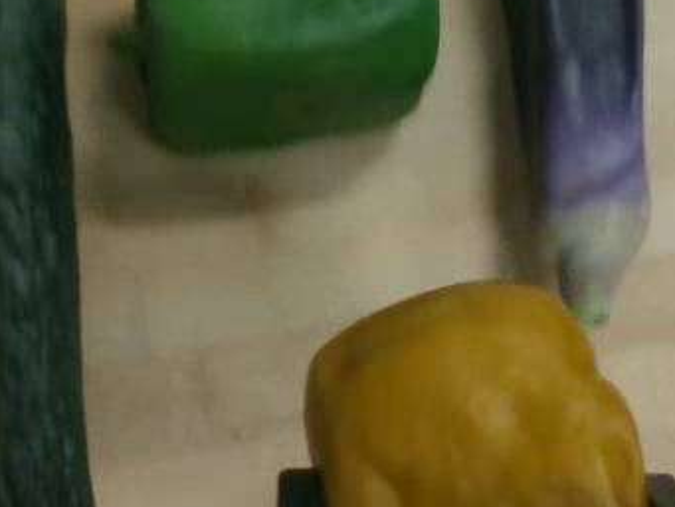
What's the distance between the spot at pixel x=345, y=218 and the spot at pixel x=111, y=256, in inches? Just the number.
2.5

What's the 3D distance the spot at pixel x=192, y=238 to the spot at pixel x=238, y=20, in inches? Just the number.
2.7

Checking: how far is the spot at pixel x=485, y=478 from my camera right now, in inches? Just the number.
6.1

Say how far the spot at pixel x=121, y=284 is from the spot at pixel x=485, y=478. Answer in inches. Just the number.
7.2

